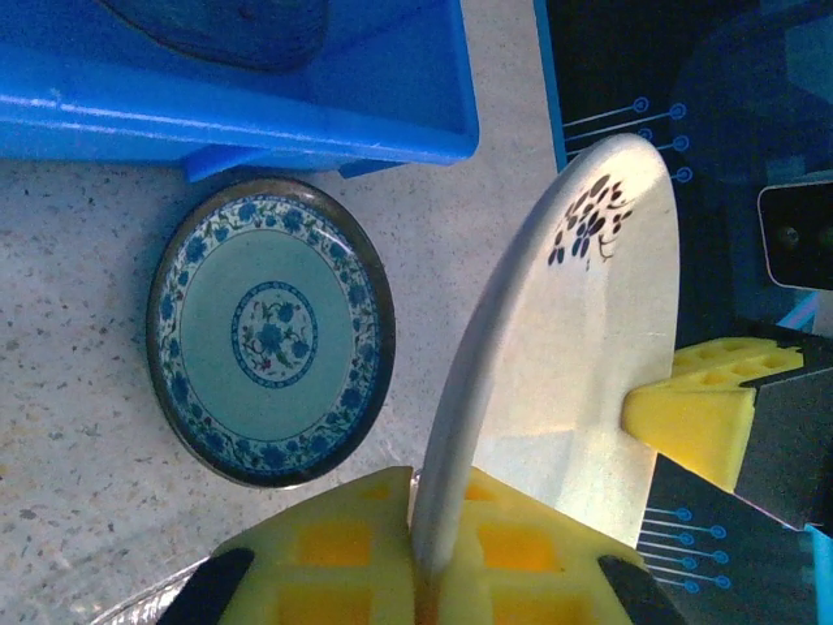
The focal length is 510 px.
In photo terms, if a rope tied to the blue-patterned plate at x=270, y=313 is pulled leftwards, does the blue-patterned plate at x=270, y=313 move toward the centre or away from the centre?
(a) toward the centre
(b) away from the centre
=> b
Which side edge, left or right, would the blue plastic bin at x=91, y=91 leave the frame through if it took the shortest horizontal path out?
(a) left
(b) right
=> a
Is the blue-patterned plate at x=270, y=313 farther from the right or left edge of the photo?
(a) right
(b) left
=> a
